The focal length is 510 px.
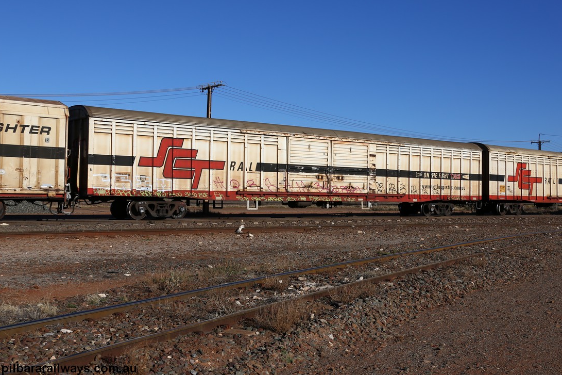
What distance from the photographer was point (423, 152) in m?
24.3

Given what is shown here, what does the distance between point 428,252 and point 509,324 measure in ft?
20.4

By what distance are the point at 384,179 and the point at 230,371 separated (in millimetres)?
19145

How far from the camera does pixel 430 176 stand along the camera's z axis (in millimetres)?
24579

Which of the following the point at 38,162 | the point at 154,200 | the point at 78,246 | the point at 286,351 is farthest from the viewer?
the point at 154,200

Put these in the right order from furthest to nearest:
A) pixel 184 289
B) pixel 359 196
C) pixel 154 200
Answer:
pixel 359 196 > pixel 154 200 > pixel 184 289

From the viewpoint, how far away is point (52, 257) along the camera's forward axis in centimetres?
1109

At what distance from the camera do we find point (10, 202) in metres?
16.8

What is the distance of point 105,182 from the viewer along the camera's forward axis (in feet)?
55.6

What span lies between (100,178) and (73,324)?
11.8 m

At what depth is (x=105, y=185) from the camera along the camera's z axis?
16942mm

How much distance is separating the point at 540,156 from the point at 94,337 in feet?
96.1

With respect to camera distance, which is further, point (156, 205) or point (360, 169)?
point (360, 169)

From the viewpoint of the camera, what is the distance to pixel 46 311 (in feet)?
20.8

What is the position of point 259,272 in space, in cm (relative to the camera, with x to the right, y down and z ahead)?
(-41, 164, 985)

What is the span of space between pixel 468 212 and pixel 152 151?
22.1 meters

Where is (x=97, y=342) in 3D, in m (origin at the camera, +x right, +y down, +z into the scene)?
(-1.90, 1.60, 5.28)

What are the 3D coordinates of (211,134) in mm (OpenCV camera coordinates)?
(-2590, -1979, 18861)

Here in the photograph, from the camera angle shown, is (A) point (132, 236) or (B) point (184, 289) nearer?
(B) point (184, 289)

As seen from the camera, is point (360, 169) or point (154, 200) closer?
point (154, 200)

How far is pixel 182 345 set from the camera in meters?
5.23

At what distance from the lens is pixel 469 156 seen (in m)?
26.2

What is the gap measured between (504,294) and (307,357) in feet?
15.4
